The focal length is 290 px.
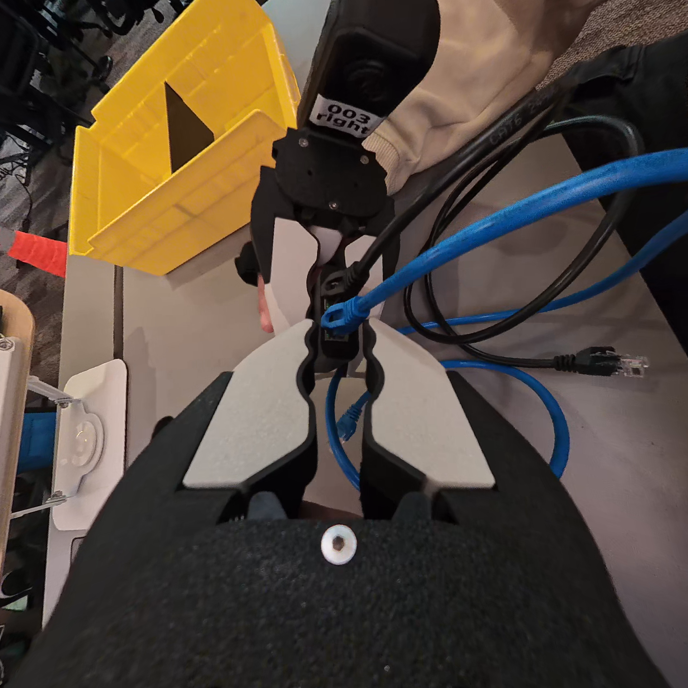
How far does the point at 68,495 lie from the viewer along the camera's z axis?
41.5 centimetres

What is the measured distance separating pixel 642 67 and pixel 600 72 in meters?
0.034

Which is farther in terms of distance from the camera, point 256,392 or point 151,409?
point 151,409

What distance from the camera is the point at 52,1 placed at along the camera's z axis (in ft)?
9.714

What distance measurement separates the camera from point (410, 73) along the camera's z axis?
0.402 feet

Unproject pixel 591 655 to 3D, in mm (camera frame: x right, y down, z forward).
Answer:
(33, 41, 38)

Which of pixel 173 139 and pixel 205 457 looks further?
pixel 173 139

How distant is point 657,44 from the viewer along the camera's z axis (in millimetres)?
286

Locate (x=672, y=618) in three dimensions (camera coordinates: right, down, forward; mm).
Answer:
(189, 158, 166)

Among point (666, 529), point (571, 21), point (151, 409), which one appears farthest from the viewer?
point (151, 409)

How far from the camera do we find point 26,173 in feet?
8.511

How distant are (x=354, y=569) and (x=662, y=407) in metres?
0.242

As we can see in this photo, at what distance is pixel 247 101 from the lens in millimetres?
399

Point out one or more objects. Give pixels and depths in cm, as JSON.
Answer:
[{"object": "yellow bin", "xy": [178, 149], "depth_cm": 34.2}, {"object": "switch", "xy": [334, 346], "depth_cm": 14.5}, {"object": "loose black plug", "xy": [599, 366], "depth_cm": 17.5}, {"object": "loose blue plug", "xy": [346, 421], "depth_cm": 20.4}]

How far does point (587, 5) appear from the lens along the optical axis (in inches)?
9.00

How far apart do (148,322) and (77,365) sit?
18.3 cm

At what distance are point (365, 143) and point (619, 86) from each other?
0.287m

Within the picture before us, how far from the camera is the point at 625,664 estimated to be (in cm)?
4.0
